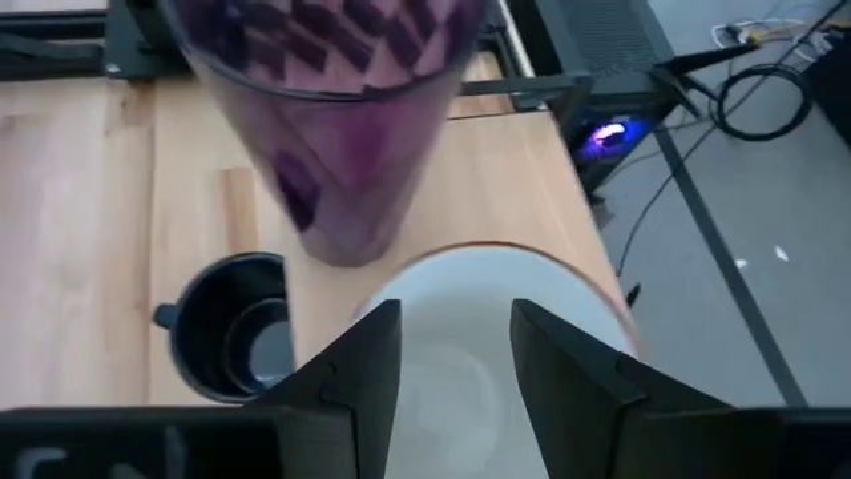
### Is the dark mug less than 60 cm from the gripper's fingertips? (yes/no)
yes

